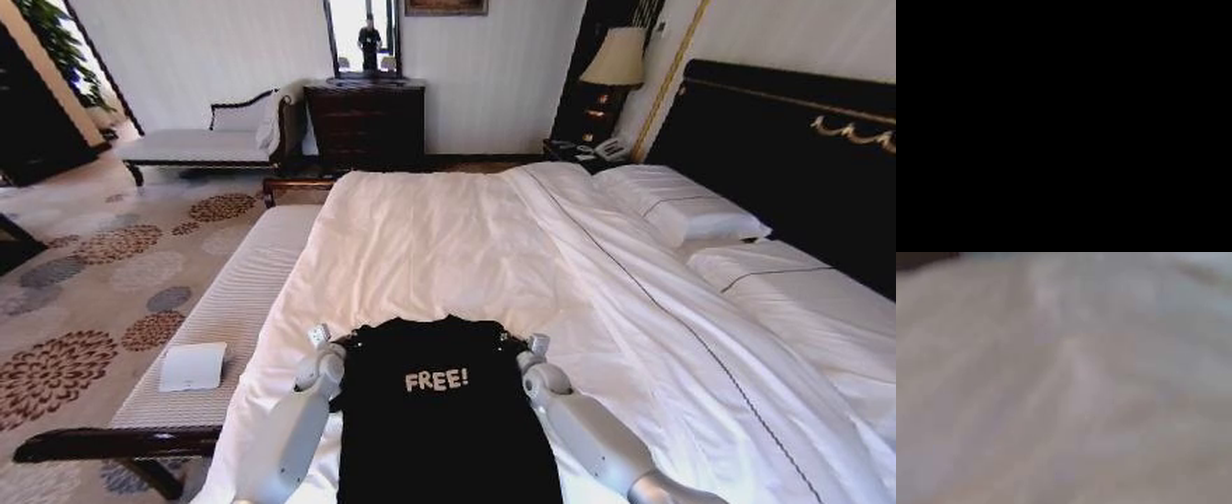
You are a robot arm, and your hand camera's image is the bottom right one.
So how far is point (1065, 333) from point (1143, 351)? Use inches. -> 4.2 inches.
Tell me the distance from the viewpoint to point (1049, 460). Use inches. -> 13.4 inches.
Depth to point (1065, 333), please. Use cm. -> 55.8 centimeters.
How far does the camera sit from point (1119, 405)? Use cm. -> 39.4 centimeters.
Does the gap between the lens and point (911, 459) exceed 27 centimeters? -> Yes.
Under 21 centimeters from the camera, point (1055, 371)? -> No.
